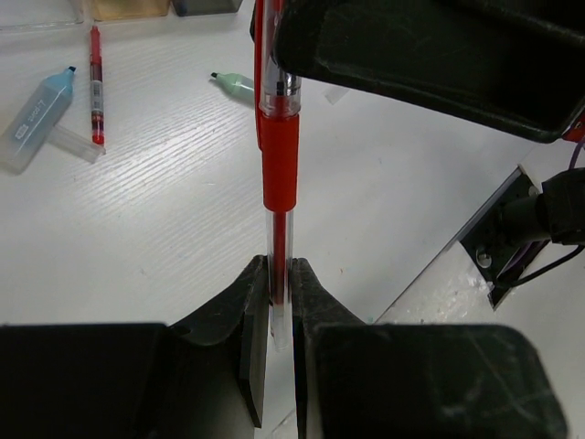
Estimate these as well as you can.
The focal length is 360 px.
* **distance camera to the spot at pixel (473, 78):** 3.5in
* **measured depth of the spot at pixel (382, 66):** 3.3in
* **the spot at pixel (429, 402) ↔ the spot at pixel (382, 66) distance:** 3.0in
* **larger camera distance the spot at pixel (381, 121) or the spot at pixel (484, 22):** The spot at pixel (381, 121)
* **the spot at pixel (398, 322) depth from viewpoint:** 16.3in
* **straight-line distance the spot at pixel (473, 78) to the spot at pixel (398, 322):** 14.4in
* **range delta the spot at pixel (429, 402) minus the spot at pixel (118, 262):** -10.8in
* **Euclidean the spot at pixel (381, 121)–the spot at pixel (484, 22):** 15.7in
